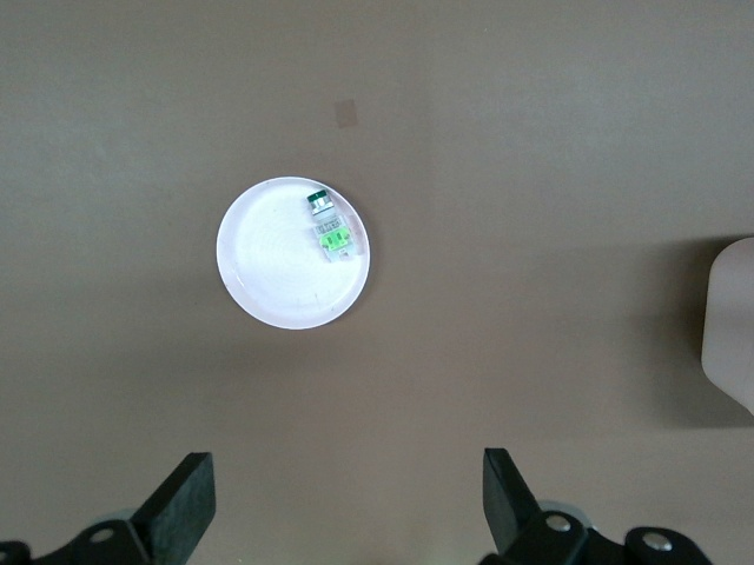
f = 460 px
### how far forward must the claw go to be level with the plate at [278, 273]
About 40.6 cm

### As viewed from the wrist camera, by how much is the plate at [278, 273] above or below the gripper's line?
4.4 cm up

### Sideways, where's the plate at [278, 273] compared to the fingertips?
11.7 cm to the left

